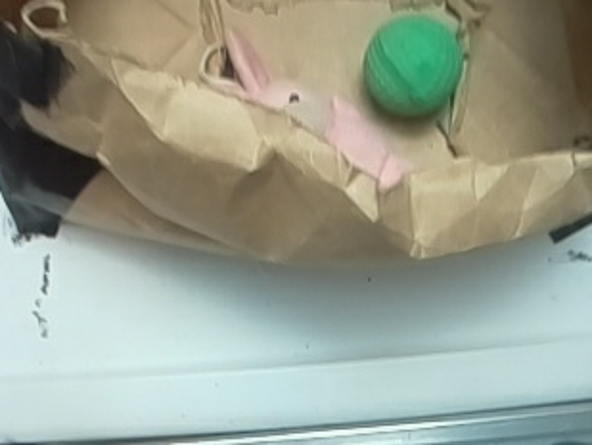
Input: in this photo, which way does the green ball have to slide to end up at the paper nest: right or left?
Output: Left.
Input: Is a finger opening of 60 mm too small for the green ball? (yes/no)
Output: No.
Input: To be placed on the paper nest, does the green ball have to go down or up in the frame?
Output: Down.
